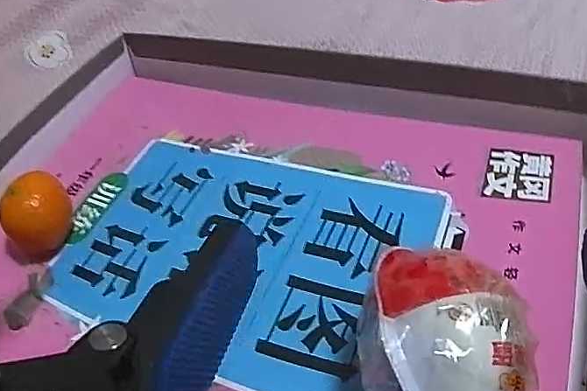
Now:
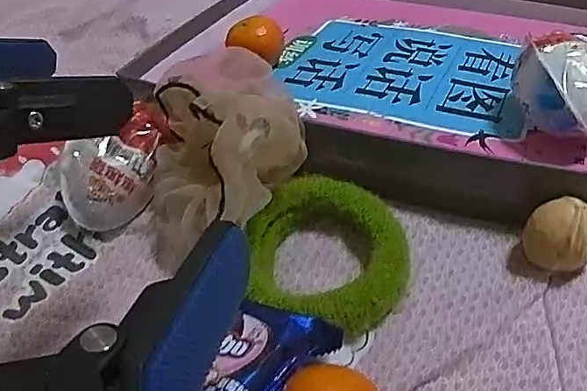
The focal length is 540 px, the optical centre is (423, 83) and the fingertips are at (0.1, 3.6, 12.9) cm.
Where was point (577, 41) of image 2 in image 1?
[469, 253]
